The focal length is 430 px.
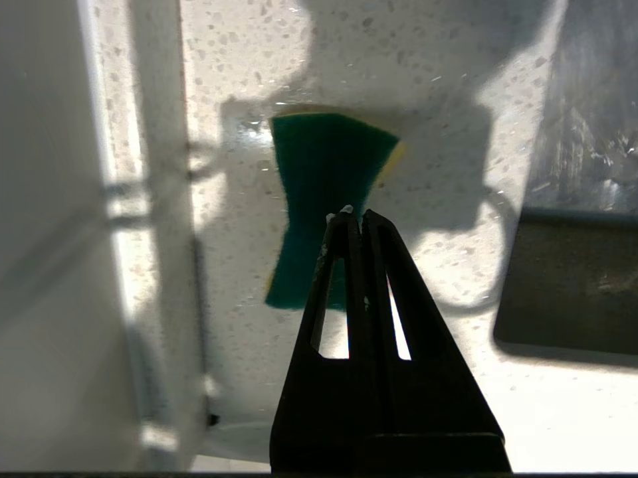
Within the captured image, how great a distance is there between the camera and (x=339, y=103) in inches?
7.74

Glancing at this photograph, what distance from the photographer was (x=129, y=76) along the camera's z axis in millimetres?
158

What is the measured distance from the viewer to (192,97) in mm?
200

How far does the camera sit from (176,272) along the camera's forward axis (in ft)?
0.681

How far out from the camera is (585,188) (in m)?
0.399

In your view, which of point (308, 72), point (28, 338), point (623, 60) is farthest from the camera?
point (623, 60)

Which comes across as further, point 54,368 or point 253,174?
point 253,174

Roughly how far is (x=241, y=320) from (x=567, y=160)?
33.4 cm

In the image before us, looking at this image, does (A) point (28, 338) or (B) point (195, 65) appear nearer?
(A) point (28, 338)

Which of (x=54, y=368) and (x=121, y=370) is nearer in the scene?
(x=54, y=368)

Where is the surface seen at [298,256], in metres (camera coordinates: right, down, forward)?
(-0.009, 0.007, 0.179)

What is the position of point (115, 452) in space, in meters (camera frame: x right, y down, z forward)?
(-0.093, 0.097, 0.194)

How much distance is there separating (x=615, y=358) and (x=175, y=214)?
0.239m

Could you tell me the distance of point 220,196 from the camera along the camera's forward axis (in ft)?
0.710

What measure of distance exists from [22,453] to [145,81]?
0.446 ft

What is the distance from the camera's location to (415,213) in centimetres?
21.1

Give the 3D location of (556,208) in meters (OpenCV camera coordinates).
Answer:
(0.220, -0.029, 0.401)

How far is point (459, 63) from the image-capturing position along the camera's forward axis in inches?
7.38

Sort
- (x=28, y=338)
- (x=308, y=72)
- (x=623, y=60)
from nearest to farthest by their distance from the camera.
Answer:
(x=28, y=338), (x=308, y=72), (x=623, y=60)

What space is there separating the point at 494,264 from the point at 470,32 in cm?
10.6

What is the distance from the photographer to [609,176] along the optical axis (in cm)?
39.6

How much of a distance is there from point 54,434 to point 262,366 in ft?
0.371

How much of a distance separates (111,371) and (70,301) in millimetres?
46
